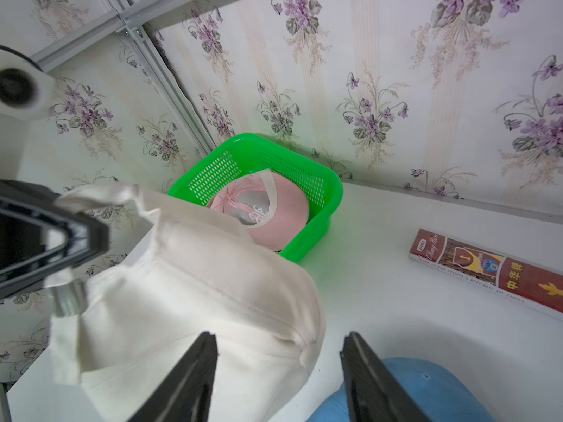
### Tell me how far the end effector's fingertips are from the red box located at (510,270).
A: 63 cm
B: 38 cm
B

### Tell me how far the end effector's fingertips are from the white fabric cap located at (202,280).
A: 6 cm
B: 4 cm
A

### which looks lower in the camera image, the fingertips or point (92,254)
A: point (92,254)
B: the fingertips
B

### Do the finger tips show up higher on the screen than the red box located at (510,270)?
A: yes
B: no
B

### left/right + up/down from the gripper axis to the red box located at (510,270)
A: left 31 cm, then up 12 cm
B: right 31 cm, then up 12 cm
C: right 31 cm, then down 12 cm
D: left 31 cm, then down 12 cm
C

